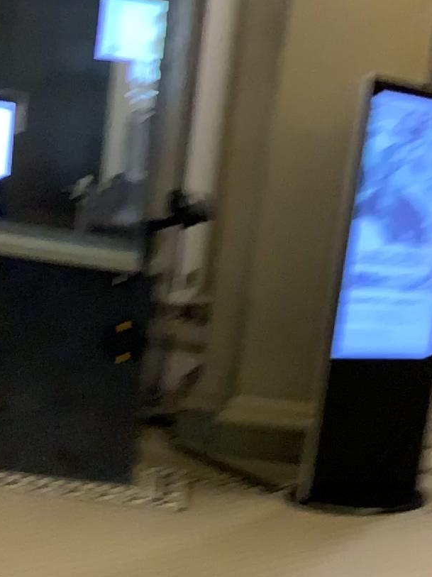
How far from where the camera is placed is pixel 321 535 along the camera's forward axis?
4.27 metres

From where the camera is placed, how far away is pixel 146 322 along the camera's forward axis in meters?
4.66

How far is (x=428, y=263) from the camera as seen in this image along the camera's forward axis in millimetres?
4867

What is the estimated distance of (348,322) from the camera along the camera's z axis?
4801 millimetres

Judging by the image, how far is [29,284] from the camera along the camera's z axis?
4.66 meters

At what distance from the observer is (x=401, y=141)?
468 cm

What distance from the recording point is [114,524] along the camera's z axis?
4109 millimetres
